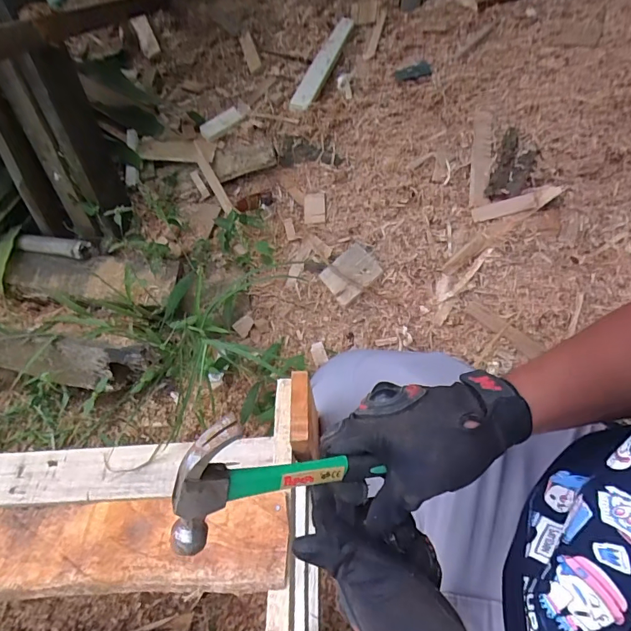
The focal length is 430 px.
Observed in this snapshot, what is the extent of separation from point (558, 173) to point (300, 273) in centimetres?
53.7

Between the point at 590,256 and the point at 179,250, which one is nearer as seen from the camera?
the point at 590,256

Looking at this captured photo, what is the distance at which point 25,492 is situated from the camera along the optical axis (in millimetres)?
696

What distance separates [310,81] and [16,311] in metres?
0.851

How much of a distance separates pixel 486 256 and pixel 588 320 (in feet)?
0.701

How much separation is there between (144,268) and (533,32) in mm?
913

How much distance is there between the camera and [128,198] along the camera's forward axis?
3.304 ft

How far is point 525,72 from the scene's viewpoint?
84.3 centimetres

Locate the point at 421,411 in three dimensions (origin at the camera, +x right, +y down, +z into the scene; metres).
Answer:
(0.079, 0.071, 0.317)

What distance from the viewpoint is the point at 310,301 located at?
3.000 ft

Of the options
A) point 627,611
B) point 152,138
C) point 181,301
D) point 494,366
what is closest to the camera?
point 627,611

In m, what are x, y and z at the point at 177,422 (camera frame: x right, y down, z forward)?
(-0.287, 0.223, 0.886)

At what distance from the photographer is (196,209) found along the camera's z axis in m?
1.004

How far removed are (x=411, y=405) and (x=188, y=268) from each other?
0.693 metres

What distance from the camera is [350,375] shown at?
602 mm

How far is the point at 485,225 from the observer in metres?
0.805

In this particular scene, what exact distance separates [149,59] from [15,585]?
1225 millimetres

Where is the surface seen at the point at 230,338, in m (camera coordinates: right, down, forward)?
(-0.182, 0.049, 0.908)

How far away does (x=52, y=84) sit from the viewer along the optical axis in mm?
772

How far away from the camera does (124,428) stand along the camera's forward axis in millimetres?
876

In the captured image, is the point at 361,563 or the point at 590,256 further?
the point at 590,256

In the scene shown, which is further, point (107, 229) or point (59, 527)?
point (107, 229)

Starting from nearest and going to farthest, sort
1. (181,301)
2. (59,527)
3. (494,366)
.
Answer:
(59,527), (494,366), (181,301)
